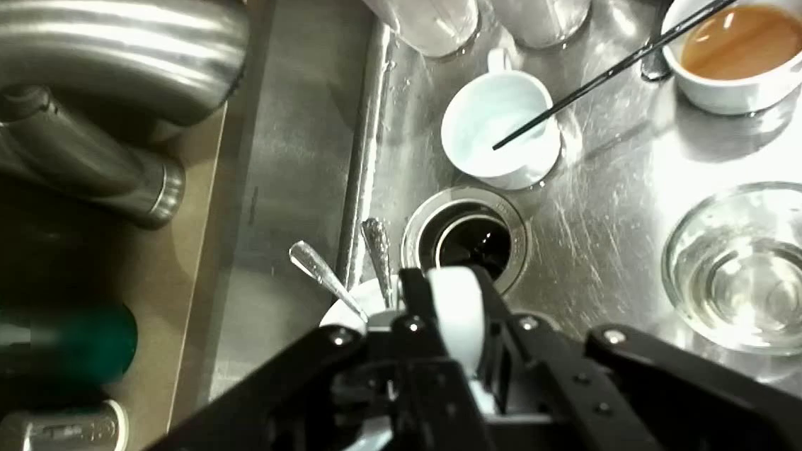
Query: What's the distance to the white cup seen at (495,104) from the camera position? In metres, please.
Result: 0.424 metres
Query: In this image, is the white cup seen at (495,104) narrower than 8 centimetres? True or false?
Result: false
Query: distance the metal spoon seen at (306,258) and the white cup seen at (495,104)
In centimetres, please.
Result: 20.3 centimetres
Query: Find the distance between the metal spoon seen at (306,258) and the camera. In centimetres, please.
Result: 45.2 centimetres
